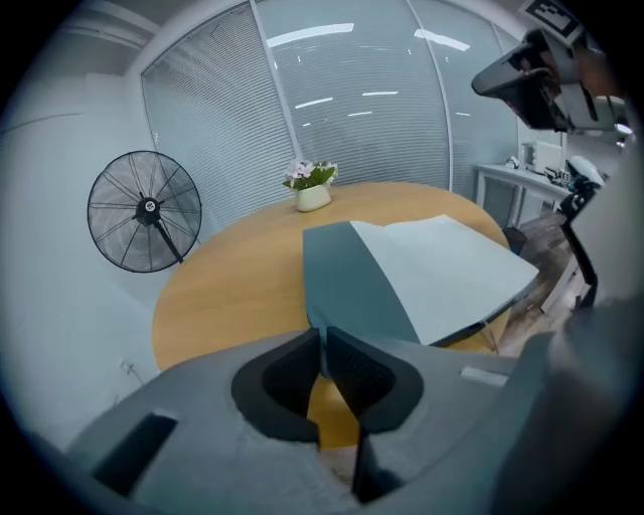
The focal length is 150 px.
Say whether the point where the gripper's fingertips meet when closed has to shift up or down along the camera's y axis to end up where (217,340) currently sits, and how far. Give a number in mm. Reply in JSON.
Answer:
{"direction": "down", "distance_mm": 54}

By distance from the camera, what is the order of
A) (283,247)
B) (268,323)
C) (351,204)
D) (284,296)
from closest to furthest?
(268,323)
(284,296)
(283,247)
(351,204)

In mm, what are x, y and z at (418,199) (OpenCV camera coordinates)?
(280, -160, 388)

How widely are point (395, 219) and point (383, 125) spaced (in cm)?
88.7

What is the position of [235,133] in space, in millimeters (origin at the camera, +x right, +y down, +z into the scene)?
(-543, -763, 728)

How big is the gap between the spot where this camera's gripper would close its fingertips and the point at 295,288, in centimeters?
10.5

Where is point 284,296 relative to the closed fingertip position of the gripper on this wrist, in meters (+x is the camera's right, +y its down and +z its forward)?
(-0.059, 0.003, 0.086)

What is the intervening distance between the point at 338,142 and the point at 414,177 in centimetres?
58.5

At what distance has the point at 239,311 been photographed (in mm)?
188

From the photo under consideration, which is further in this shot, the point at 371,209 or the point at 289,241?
the point at 371,209

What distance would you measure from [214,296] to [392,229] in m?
0.324

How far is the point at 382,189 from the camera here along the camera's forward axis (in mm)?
567

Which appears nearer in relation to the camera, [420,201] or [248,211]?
[420,201]

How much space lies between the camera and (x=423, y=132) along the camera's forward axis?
29.54 inches

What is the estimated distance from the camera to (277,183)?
0.924m

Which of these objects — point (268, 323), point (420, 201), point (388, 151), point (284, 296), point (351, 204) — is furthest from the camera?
point (388, 151)

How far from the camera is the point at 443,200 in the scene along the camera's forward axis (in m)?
0.348

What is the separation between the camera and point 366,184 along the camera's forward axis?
0.719 meters

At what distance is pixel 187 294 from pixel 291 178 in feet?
1.415

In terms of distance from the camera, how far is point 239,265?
0.992 ft

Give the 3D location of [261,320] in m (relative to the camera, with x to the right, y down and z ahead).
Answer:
(-0.074, 0.080, 0.168)

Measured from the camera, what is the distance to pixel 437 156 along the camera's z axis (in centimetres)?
83.2

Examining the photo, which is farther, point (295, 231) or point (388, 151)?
point (388, 151)

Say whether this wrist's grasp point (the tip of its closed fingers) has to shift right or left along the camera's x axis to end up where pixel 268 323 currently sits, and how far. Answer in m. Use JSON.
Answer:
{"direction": "left", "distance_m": 0.071}

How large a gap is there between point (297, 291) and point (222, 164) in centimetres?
110.0

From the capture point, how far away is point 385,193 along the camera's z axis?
506 millimetres

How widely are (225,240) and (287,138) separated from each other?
734 mm
